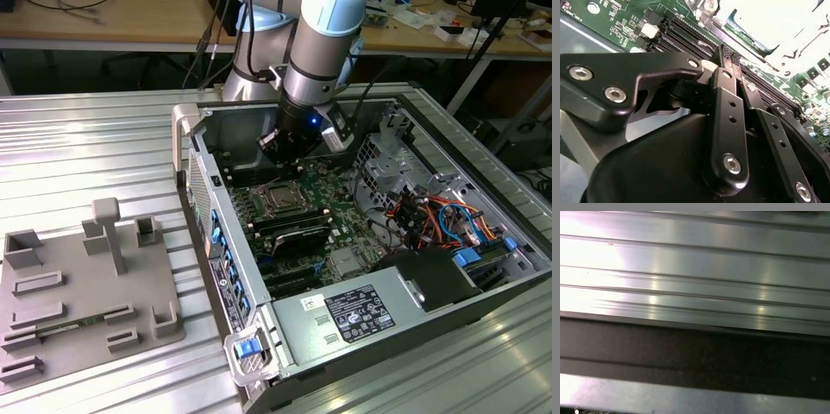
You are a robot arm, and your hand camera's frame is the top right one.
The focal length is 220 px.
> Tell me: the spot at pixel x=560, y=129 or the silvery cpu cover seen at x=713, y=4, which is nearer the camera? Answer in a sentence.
Comparing the spot at pixel x=560, y=129 with the silvery cpu cover seen at x=713, y=4, the nearer to the camera is the spot at pixel x=560, y=129.
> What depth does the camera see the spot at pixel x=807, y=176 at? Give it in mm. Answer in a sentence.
Measured from the camera, the spot at pixel x=807, y=176 is 101 millimeters away.
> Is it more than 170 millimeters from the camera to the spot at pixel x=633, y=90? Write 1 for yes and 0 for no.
0
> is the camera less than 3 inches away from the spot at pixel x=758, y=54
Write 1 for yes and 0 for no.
0
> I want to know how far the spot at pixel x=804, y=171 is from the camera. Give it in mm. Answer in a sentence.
In camera coordinates, the spot at pixel x=804, y=171 has a depth of 103 millimeters.
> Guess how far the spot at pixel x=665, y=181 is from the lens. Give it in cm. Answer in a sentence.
In this image, the depth of the spot at pixel x=665, y=181 is roughly 6.3 centimeters.
